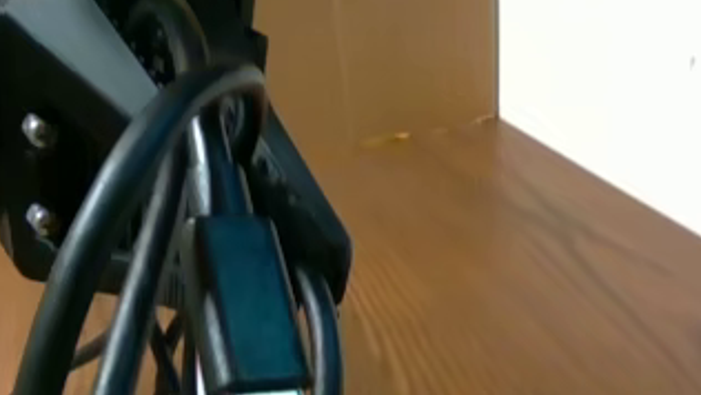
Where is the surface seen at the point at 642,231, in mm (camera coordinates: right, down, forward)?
(287, 36, 792)

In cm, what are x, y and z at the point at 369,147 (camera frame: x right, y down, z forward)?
(2.2, -7.1, 106.5)

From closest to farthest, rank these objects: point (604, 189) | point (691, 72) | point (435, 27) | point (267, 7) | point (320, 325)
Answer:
point (320, 325), point (691, 72), point (604, 189), point (267, 7), point (435, 27)

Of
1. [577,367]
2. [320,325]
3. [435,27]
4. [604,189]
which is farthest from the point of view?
[435,27]

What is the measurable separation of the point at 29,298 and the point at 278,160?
0.74m

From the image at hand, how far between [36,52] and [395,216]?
29.54 inches

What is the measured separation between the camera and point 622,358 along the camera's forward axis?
0.62 m

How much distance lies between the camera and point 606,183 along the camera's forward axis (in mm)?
894

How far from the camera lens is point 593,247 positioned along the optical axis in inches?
30.45

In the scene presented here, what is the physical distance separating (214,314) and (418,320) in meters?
0.62

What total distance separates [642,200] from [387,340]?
35.7 centimetres

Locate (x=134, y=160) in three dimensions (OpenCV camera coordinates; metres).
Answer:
(-0.027, -0.005, 0.087)

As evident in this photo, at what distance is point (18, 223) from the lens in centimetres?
15.2

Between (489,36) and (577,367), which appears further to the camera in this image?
(489,36)

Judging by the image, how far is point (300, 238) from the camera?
12.4 cm

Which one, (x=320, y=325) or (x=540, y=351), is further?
(x=540, y=351)

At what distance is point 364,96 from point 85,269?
3.163 feet

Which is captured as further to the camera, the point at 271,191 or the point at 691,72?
the point at 691,72

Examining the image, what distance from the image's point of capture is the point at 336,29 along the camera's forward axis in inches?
38.72

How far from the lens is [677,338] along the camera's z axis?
2.095 feet

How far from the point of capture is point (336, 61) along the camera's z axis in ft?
3.28

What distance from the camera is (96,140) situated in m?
0.13

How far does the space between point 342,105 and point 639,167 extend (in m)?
0.38
